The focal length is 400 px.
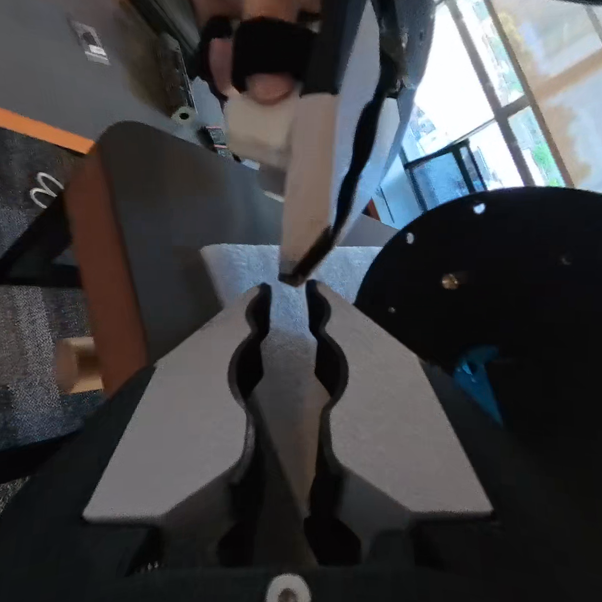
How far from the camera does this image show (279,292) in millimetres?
196

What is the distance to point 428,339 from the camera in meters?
0.182

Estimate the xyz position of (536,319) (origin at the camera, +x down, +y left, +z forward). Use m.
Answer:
(0.007, -0.086, 0.147)

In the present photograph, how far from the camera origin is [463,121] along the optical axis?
11.776 feet

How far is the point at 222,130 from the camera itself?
2.884 ft

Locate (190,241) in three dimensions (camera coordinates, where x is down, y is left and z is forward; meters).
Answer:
(-0.024, 0.045, 0.164)

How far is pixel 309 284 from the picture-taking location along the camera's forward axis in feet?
0.460

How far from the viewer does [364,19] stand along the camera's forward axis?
0.150 metres

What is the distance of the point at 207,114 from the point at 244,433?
91.7 cm

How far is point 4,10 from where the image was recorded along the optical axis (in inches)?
22.12

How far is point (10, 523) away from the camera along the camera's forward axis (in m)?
0.060

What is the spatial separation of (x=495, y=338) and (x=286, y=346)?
0.289 feet

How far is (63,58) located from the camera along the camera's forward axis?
0.614 m

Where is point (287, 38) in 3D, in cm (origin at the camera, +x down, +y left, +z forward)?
(-9.8, 0.5, 15.6)

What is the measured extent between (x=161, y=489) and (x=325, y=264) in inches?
7.37

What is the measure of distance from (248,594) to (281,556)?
0.349 ft

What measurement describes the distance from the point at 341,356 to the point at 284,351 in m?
0.087
